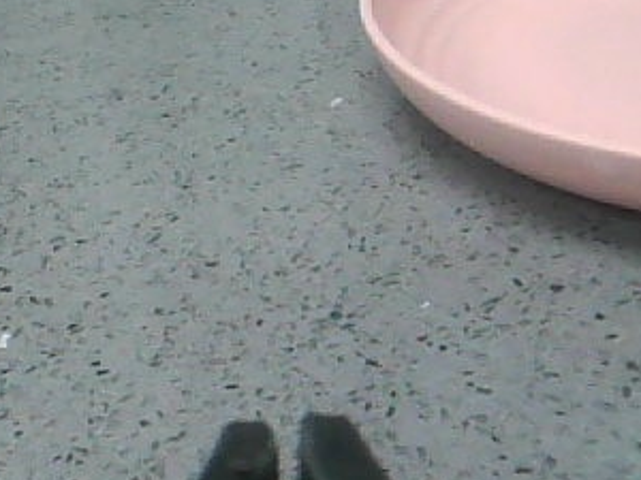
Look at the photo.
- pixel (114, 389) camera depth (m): 0.201
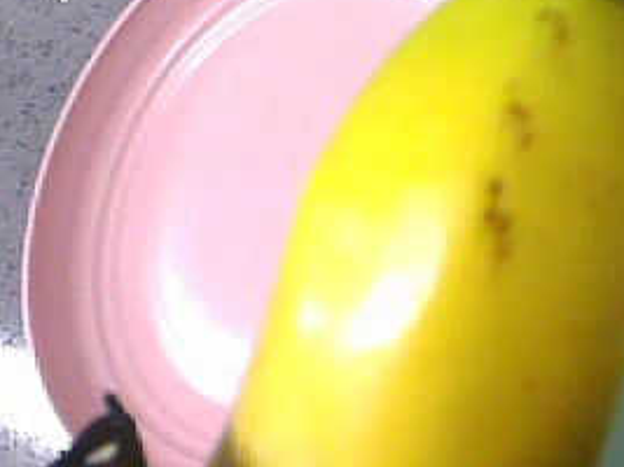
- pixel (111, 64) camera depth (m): 0.420
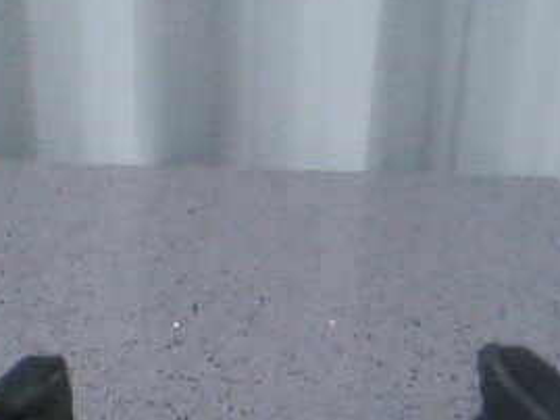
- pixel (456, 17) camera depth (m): 0.662
